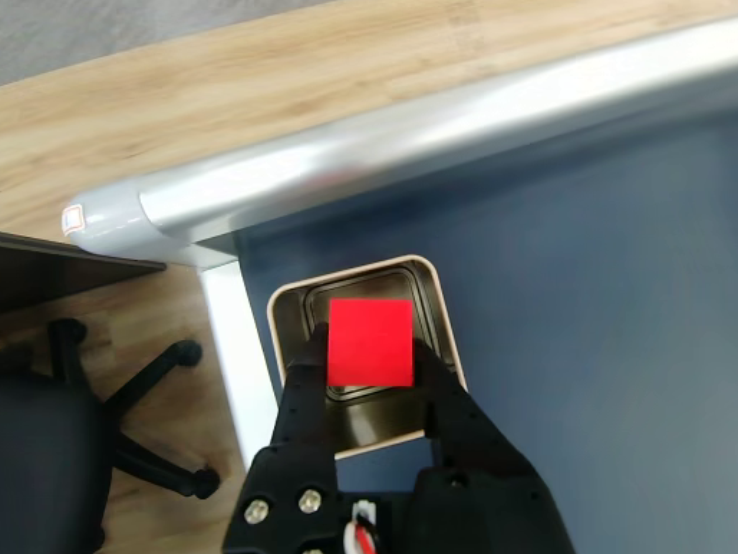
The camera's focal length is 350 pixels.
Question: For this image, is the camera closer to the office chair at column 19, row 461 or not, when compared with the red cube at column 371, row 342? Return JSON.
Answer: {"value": false}

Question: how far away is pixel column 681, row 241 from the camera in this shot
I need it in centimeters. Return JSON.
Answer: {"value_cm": 23.3}

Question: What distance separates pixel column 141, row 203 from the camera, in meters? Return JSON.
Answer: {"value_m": 0.134}

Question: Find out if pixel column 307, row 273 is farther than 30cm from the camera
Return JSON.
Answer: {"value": false}

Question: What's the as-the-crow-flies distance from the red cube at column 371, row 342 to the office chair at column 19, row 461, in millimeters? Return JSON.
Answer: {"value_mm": 773}

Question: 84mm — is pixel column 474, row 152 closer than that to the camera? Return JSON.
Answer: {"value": false}

